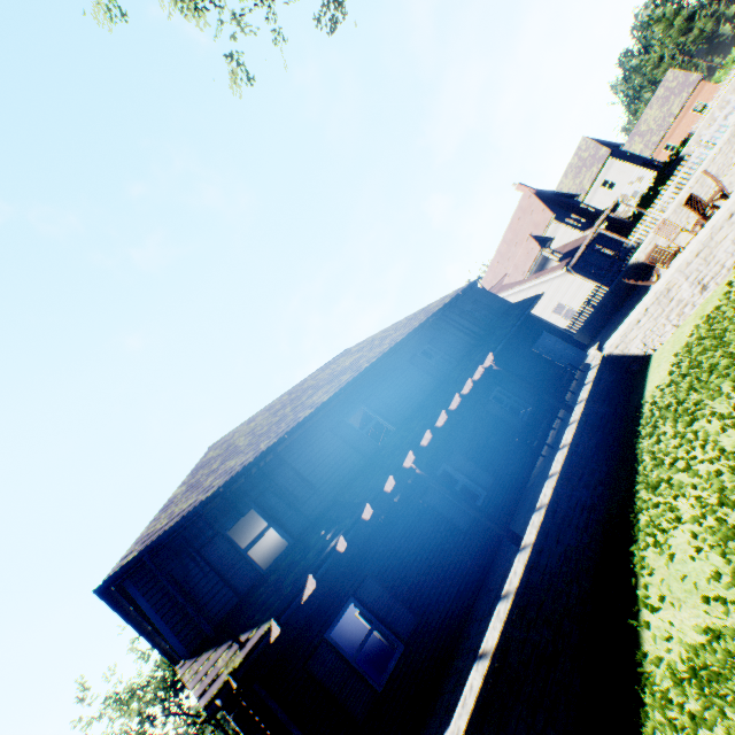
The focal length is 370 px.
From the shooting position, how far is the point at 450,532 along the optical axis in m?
10.6

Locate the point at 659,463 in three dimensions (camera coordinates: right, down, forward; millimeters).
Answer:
(4415, 1448, 5551)

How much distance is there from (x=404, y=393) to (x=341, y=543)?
806 centimetres

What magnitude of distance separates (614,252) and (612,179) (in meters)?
20.9

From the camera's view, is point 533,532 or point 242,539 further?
point 242,539

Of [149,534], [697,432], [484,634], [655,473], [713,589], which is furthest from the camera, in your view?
[149,534]

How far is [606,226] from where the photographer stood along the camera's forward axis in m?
34.4

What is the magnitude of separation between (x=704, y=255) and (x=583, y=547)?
6.34 metres

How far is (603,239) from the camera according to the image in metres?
32.1

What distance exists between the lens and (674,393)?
20.4 feet

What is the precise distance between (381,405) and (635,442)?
8.09 meters

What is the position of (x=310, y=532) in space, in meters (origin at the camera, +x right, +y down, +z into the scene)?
(-1.48, 4.30, 9.58)

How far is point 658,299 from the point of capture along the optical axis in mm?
8156

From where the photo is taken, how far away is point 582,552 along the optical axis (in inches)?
215

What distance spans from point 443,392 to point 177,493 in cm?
967

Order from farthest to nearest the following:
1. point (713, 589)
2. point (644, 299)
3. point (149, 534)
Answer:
point (149, 534), point (644, 299), point (713, 589)

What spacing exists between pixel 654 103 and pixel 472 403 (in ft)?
230

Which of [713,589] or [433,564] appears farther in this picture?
[433,564]

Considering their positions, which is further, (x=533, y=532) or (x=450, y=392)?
(x=450, y=392)

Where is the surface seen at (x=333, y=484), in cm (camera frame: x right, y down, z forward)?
(-101, 347, 1094)

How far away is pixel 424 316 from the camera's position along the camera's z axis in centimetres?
1864

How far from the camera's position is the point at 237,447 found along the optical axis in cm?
1343

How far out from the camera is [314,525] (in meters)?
9.80
